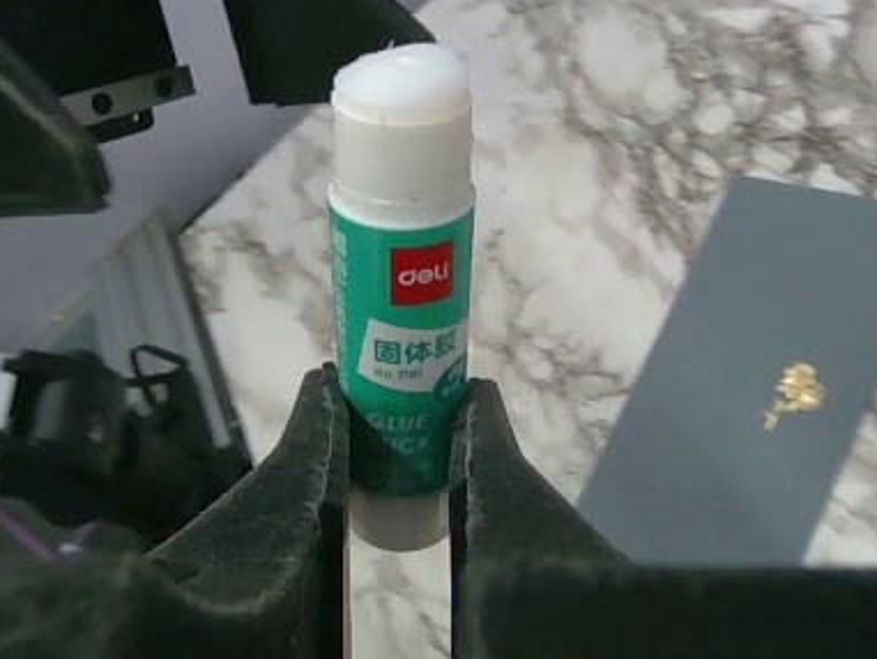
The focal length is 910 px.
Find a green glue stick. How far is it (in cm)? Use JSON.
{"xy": [401, 197], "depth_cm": 10.9}
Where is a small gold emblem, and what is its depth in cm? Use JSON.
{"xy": [802, 392], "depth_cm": 41.7}
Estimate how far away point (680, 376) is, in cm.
45.5
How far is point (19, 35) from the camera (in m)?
0.222
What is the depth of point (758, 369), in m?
0.434
